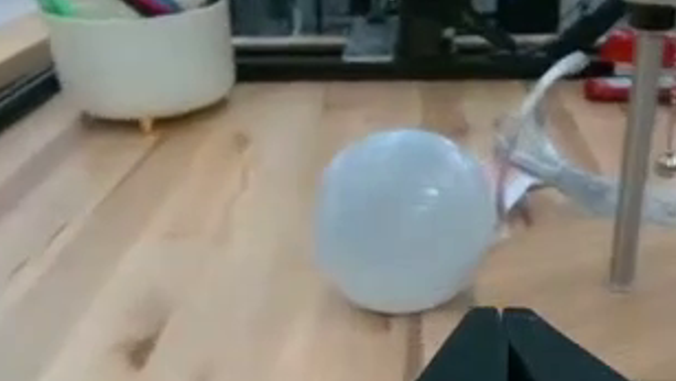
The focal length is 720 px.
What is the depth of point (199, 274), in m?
0.404
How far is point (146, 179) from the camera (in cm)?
51.3
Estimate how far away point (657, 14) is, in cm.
27.6
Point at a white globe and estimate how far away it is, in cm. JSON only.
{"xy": [406, 203], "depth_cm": 34.4}
